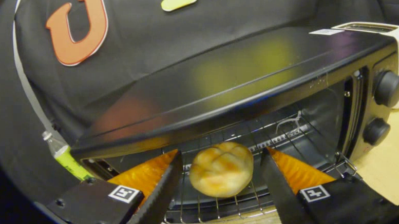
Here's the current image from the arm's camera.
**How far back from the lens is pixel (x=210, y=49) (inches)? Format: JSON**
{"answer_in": 16.8}

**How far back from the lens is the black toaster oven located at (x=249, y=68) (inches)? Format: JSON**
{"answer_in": 4.7}

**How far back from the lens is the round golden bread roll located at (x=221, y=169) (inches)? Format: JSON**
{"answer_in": 5.8}

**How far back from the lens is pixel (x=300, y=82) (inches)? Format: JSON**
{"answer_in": 3.0}

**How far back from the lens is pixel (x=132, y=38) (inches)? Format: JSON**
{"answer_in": 16.6}

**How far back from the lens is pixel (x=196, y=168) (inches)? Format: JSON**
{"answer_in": 6.3}

